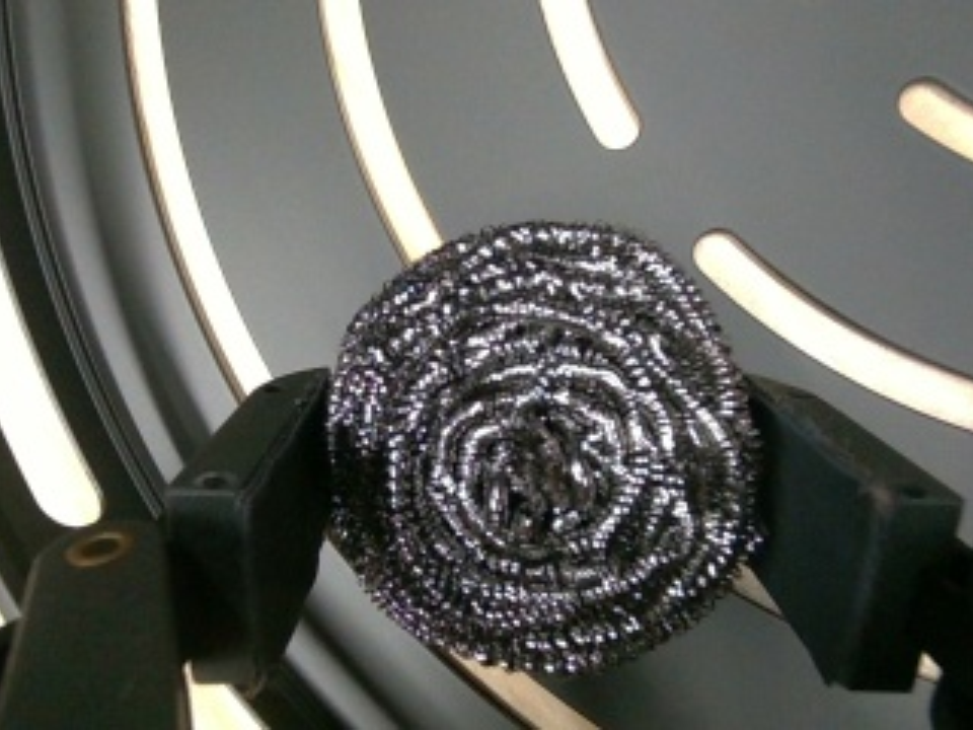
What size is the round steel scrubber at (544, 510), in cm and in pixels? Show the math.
Real span ~ 4.8 cm
Endpoints: (536, 223), (549, 670)
Span in the image = sqrt((549 - 536)**2 + (670 - 223)**2) = 447 px
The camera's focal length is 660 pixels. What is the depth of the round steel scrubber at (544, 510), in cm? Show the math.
Distance = focal length * real span / span in the image = 660 * 4.8 / 447 = 7.1 cm
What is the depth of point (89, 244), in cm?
13.1
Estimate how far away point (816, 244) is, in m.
0.114
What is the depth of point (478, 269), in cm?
7.1
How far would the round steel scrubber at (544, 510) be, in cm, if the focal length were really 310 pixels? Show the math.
Distance = focal length * real span / span in the image = 310 * 4.8 / 447 = 3.3 cm
